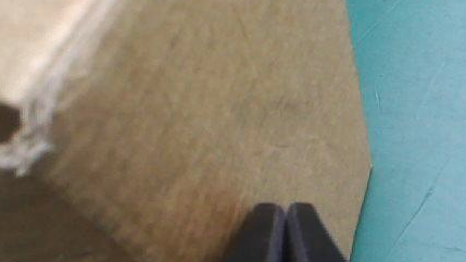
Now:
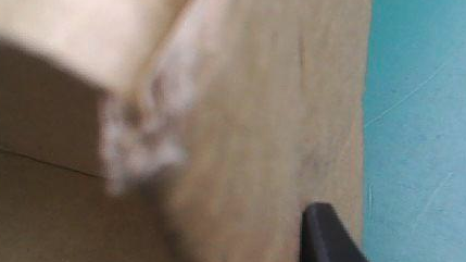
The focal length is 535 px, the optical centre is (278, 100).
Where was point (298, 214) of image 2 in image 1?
moved
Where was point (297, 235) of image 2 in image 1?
moved
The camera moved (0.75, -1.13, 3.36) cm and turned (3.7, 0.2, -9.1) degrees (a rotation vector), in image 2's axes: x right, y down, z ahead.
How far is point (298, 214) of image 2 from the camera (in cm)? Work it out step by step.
In image 1: it moved, so can't triangulate
Depth ~ 10.6 cm
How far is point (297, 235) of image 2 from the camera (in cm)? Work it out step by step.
In image 1: it moved, so can't triangulate
Depth ~ 10.4 cm
